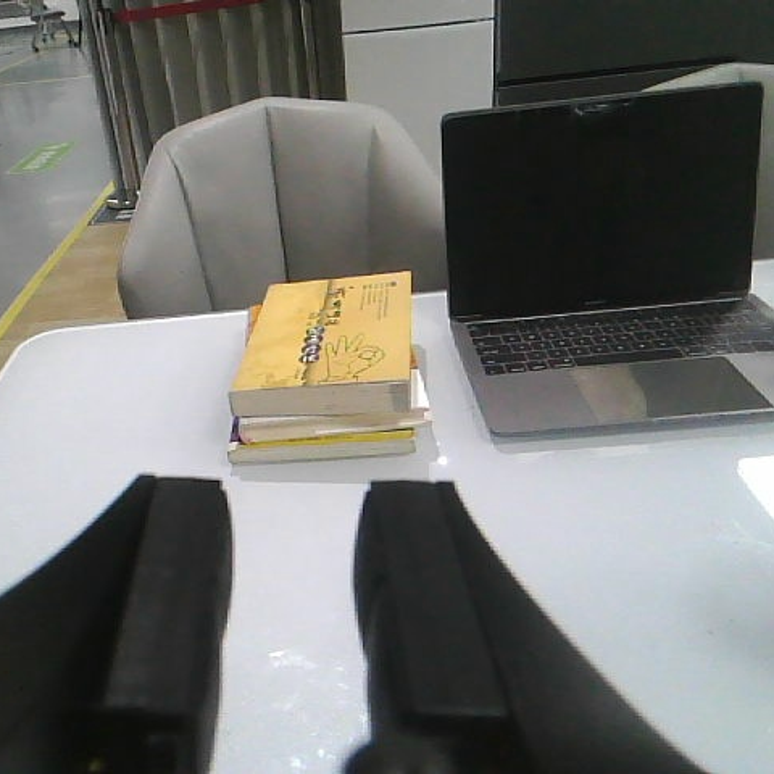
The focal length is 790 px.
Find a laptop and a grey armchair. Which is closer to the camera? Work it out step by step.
Laptop: at (600, 216), depth ≈ 78.1 cm
Grey armchair: at (278, 189), depth ≈ 115.6 cm
Comparison: 78.1 < 115.6
Closer: laptop
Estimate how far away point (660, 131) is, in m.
0.75
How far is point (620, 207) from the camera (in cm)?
77.8
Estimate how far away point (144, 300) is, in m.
1.06
